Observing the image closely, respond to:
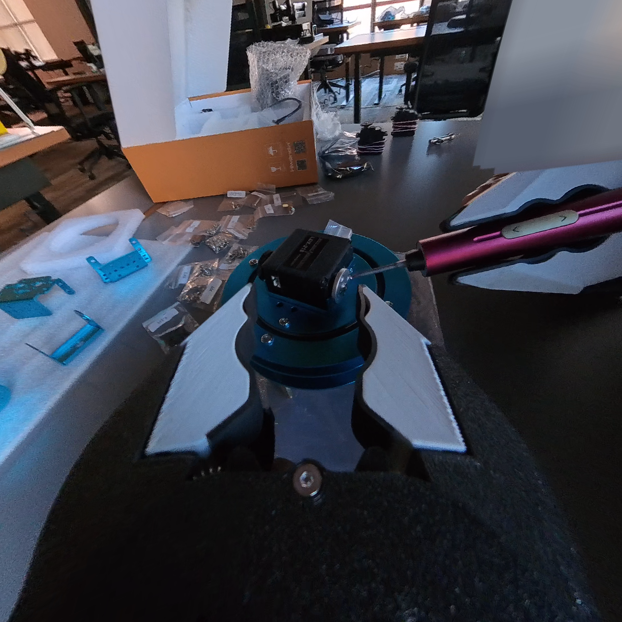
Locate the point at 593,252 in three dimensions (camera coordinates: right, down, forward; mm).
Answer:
(140, -29, 129)

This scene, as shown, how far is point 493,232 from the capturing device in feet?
0.417

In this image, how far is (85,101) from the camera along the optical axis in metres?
3.055

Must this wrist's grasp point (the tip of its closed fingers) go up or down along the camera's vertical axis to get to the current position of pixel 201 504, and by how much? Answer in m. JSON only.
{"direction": "down", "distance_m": 0.050}

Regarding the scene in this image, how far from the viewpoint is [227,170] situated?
0.409 m

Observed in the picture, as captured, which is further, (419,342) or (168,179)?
(168,179)

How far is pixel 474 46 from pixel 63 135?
219.8 centimetres

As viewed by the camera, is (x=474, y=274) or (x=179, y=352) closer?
(x=179, y=352)

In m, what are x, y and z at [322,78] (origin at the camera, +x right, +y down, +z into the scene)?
(0.165, -3.242, 3.635)

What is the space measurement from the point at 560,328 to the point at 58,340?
0.455 metres

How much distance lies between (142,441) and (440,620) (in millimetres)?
65

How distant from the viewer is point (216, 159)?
0.396 meters

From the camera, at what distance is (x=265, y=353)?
0.142 metres

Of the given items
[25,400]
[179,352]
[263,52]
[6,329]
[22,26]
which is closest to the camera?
[179,352]

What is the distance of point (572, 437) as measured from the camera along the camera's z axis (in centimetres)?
16.2

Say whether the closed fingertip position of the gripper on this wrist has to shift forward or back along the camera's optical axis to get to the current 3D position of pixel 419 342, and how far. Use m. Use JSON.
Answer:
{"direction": "back", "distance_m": 0.060}

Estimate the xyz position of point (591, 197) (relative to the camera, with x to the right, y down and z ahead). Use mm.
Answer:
(134, -54, 124)

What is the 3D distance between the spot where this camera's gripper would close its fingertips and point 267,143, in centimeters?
33.2

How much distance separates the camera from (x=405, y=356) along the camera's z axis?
3.43 inches

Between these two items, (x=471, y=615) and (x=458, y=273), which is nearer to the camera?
(x=471, y=615)

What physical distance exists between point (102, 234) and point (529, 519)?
524mm

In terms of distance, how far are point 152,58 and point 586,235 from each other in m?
0.457

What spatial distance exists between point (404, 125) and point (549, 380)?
1.719ft

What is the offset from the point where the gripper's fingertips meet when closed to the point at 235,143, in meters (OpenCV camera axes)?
(-0.111, -0.230, 0.228)

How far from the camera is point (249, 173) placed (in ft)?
1.355

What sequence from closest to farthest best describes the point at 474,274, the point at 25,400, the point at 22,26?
the point at 474,274 < the point at 25,400 < the point at 22,26

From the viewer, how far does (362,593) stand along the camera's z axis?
0.127 ft
